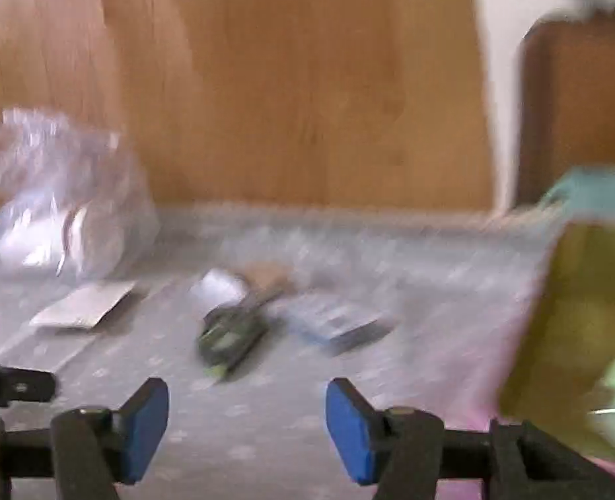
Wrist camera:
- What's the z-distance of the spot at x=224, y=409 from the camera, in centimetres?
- 26.0 cm
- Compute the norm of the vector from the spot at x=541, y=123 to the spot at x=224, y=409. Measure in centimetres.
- 38.2 cm
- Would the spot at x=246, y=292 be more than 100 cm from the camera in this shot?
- No
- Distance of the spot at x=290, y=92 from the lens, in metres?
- 0.481 m
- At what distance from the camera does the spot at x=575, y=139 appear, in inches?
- 16.2 in
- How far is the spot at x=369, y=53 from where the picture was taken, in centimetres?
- 44.9 cm
